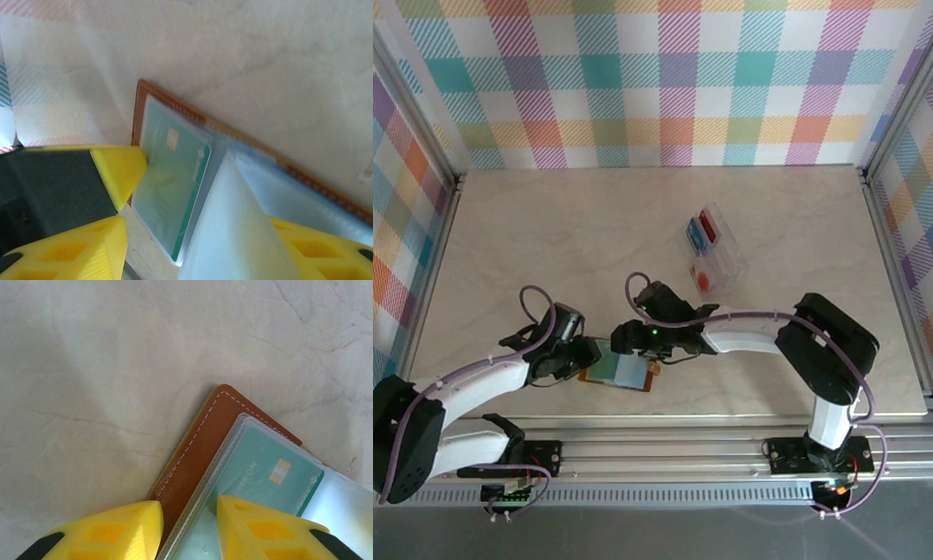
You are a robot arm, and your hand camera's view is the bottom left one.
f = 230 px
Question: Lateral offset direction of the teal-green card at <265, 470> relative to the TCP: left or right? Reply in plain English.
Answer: To grasp the teal-green card at <265, 470>, the jaws have to slide right.

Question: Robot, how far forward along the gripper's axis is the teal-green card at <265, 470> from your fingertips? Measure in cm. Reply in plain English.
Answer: The teal-green card at <265, 470> lies ahead of the gripper tips, along the gripper axis, by 1.1 cm.

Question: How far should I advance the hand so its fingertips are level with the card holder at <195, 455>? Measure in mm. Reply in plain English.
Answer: The card holder at <195, 455> lies ahead of the gripper tips, along the gripper axis, by 7 mm.

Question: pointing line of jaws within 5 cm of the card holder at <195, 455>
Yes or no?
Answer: Yes.

